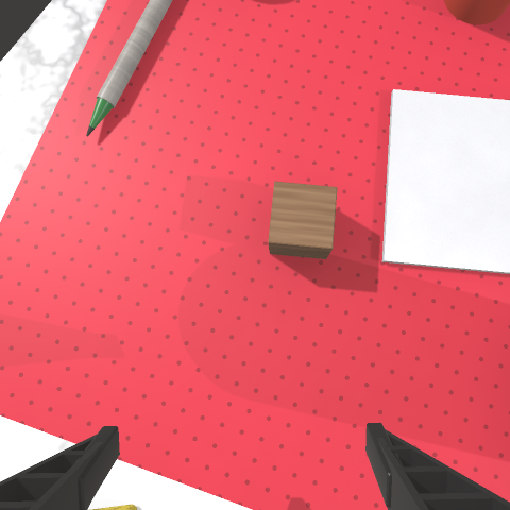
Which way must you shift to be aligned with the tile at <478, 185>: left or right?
Right for the tile at <478, 185>.

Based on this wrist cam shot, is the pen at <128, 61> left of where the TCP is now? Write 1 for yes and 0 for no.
1

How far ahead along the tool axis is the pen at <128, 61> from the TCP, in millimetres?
The pen at <128, 61>: 114 millimetres.

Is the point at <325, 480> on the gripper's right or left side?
Right, as far as I can tell.

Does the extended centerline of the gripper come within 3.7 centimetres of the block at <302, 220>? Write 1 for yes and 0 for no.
0

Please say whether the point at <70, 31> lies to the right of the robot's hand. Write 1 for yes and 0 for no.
0

